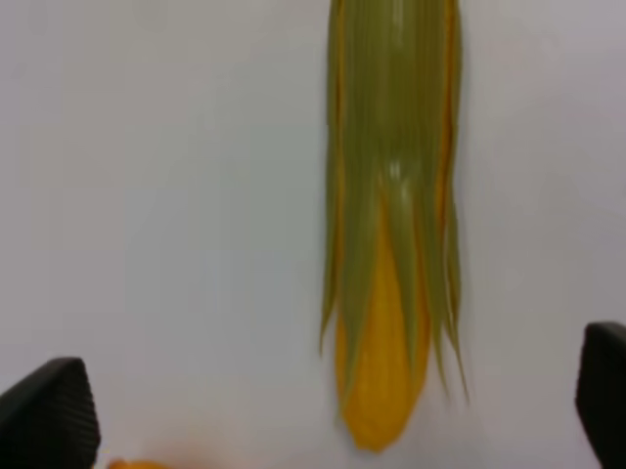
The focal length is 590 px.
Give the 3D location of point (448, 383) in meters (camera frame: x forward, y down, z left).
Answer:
(0.234, 0.060, -0.054)

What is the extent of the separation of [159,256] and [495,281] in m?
0.149

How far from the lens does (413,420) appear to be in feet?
0.785

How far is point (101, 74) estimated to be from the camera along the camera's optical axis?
0.929 feet

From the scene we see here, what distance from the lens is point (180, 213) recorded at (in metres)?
0.272

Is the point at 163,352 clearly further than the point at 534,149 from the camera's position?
Yes

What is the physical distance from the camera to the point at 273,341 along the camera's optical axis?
10.17 inches

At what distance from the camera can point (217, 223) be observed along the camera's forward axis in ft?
0.871

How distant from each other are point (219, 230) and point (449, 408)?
0.122m

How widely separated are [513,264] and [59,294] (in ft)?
0.703

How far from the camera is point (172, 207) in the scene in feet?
0.896

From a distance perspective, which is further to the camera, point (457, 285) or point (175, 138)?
point (175, 138)

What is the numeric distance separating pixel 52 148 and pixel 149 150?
5.6cm

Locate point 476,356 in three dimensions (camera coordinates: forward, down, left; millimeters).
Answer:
(230, 48, -63)

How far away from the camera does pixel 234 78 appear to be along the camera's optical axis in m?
0.260

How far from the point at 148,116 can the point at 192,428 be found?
0.145m

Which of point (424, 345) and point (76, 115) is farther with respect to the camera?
point (76, 115)

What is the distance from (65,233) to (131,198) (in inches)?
1.67

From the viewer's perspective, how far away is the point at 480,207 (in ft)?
0.744

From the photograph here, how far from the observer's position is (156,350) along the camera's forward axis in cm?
27.9

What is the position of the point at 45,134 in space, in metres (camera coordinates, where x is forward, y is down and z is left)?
(0.296, -0.048, 0.131)
